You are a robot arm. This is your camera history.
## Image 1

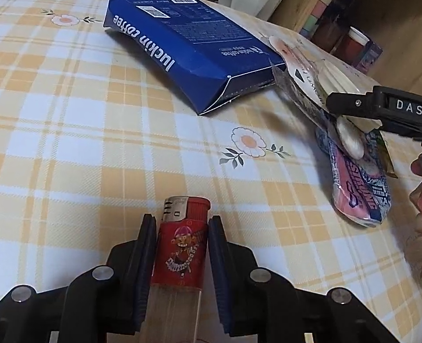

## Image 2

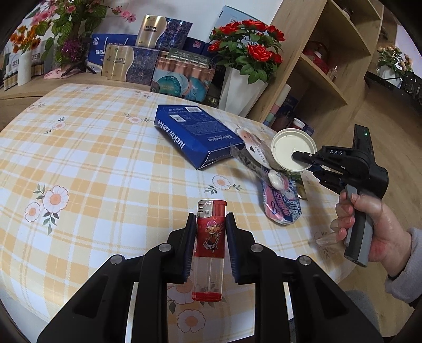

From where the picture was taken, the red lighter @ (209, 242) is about 0.10 meters away.
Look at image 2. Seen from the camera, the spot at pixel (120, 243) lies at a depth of 0.13 meters.
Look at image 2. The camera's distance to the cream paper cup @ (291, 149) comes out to 0.28 meters.
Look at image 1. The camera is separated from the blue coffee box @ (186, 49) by 0.18 meters.
